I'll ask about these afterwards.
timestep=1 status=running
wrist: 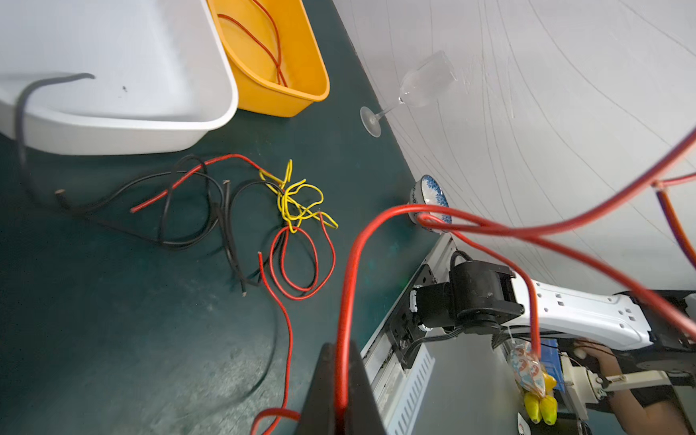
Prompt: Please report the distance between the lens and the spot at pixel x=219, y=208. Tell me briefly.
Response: 0.260 metres.

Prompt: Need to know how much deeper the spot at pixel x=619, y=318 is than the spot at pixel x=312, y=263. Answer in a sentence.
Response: The spot at pixel x=619, y=318 is farther by 0.062 metres.

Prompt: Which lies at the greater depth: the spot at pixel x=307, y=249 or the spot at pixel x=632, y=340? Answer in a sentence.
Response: The spot at pixel x=632, y=340 is the farther one.

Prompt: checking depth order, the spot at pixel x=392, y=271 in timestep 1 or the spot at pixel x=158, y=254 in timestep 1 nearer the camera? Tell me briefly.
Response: The spot at pixel x=158, y=254 in timestep 1, it seems.

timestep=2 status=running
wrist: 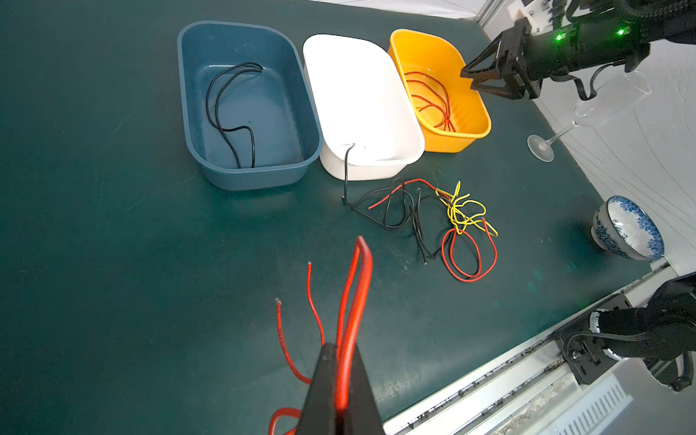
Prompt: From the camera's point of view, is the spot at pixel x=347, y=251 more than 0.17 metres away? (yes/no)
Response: yes

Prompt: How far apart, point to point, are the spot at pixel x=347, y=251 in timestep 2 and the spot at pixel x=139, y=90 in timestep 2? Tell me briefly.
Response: Roughly 0.366 metres.

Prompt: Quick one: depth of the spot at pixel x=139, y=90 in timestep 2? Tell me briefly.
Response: Somewhere near 0.362 metres.

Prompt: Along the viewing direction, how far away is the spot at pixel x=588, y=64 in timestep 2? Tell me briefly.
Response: About 0.344 metres.

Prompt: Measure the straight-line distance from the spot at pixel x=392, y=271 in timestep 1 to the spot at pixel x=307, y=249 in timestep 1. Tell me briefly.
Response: Roughly 0.183 metres.

